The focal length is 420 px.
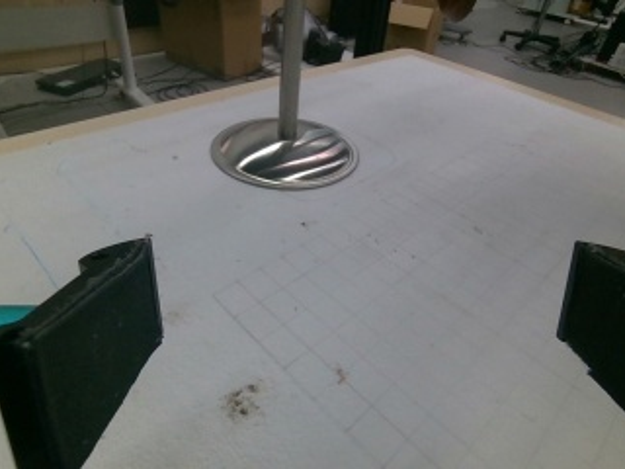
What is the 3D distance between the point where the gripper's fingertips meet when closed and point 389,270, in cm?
20.1

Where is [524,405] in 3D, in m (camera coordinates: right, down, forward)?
(0.117, 0.094, 0.231)

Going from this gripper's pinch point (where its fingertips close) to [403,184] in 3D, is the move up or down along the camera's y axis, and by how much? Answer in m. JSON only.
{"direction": "up", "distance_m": 0.054}

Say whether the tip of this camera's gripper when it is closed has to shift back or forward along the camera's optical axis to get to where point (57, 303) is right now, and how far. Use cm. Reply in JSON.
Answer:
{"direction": "back", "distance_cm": 5.1}

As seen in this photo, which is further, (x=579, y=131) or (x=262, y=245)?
(x=579, y=131)

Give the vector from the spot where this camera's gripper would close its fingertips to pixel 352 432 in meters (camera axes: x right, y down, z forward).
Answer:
(0.009, 0.093, 0.098)

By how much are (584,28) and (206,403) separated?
432.6 cm

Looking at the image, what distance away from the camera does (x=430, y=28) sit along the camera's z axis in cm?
246.2

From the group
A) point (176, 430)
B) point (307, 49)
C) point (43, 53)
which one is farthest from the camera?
point (307, 49)

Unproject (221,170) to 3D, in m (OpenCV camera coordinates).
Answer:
(-0.084, -0.059, 0.394)

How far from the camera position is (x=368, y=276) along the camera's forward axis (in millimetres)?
300

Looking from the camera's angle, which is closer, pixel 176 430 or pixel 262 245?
pixel 176 430

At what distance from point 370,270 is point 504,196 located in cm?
18.5

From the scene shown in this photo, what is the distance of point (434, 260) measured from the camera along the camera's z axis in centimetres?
32.0

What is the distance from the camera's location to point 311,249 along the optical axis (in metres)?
0.319

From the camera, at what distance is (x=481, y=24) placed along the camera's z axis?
3894 mm

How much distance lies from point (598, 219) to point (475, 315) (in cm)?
20.0

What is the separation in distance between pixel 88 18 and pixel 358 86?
5.165ft

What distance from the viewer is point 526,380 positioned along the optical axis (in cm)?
24.4

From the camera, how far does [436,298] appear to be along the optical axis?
0.951ft

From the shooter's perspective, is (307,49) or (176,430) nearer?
(176,430)

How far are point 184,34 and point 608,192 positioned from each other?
86.88 inches

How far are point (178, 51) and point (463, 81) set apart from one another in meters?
1.980

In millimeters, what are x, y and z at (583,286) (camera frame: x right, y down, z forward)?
(57, 11, 88)

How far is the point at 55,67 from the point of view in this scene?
2.042 metres

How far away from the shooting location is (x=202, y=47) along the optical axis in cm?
212.7

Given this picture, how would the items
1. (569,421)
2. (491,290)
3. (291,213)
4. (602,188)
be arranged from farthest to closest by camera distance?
(602,188), (291,213), (491,290), (569,421)
